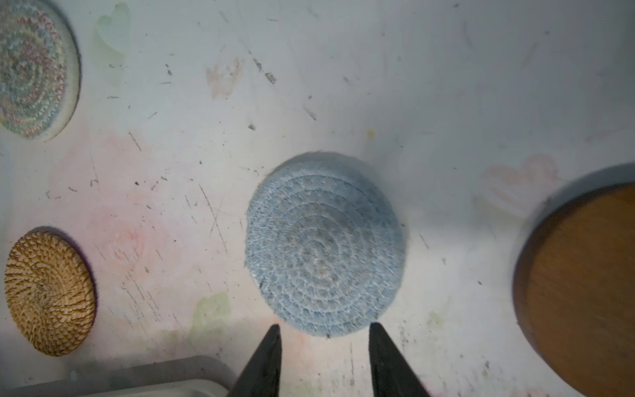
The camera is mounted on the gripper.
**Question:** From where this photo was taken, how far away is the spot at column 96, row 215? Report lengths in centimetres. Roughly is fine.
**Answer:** About 19 centimetres.

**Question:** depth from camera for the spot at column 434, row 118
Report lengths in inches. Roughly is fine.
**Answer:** About 5 inches.

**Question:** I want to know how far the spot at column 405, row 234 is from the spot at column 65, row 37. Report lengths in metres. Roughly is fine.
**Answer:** About 0.30 metres.

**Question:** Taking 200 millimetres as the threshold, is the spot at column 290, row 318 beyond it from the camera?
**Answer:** No.

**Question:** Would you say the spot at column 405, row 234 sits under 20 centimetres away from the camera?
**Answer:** Yes.

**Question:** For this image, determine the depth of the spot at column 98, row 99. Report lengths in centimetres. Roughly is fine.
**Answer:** About 18 centimetres.

